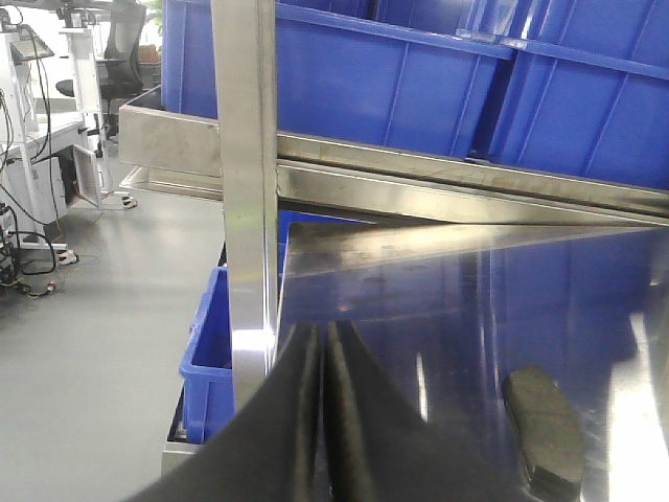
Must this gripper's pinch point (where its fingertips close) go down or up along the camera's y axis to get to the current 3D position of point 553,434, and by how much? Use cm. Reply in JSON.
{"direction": "down", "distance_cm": 9.4}

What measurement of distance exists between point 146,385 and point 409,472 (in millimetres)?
1642

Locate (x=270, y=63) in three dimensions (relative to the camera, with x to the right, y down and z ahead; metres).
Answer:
(-0.059, -0.180, 0.565)

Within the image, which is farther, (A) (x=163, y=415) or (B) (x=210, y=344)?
(A) (x=163, y=415)

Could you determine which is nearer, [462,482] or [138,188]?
[462,482]

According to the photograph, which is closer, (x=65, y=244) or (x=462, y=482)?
(x=462, y=482)

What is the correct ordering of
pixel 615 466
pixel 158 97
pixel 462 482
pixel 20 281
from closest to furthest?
pixel 462 482
pixel 615 466
pixel 158 97
pixel 20 281

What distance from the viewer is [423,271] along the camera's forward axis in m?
0.524

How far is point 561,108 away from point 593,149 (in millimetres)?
79

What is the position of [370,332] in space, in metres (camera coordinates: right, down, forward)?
(0.038, 0.085, 0.418)

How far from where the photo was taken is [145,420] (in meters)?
1.420

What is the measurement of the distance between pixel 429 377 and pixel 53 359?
63.83 inches

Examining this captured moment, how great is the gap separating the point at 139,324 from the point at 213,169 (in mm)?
1356

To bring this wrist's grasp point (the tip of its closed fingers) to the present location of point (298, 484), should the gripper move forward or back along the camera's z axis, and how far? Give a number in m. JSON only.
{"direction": "back", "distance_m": 0.059}

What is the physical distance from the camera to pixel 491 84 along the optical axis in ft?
2.422

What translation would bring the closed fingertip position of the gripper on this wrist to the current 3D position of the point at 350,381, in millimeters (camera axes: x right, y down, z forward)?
(4, -3, -31)

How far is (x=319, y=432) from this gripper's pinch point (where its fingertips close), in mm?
17

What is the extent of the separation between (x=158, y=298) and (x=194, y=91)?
1479 millimetres

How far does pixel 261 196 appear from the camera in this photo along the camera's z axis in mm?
616

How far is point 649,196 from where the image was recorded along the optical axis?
27.55 inches

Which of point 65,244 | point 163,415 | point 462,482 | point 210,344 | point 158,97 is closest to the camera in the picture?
point 462,482

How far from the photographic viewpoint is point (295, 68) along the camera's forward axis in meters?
0.700

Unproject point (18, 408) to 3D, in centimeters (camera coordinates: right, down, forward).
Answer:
(-85.5, 50.6, 145.0)

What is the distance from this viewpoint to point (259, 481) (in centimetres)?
6.1

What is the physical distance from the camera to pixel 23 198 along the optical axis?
2229mm

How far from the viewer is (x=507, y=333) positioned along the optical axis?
1.390 feet

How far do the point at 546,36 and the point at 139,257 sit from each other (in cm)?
202.6
